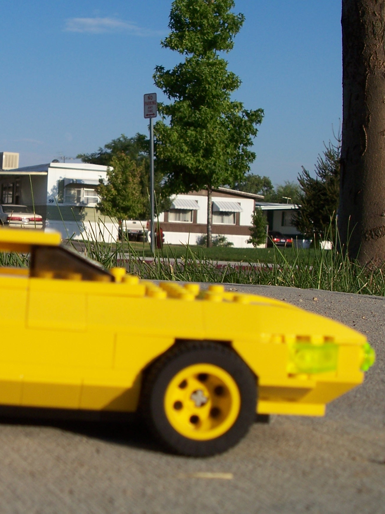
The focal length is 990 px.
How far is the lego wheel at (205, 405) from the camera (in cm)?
40.8
